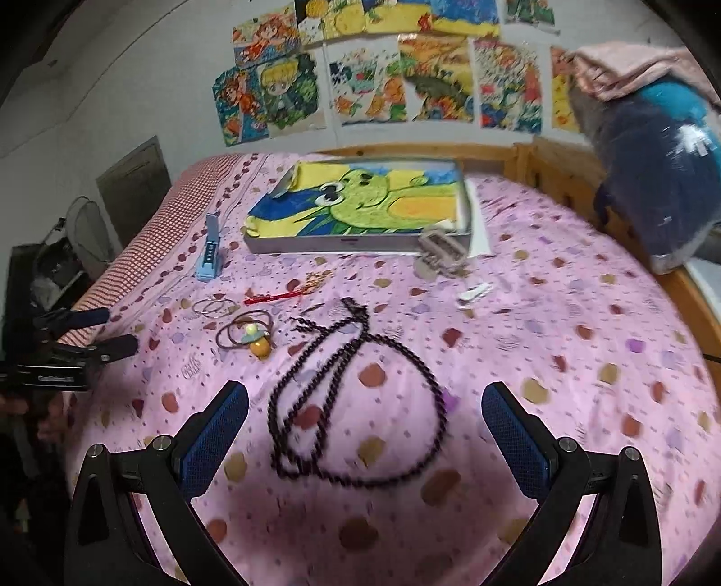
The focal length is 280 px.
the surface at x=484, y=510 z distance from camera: 9.8 centimeters
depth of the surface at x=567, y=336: 18.0 centimeters
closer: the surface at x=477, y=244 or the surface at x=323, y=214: The surface at x=477, y=244
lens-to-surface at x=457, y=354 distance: 17.8 centimeters
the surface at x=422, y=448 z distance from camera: 13.2 centimeters
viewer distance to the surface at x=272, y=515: 10.7 centimeters
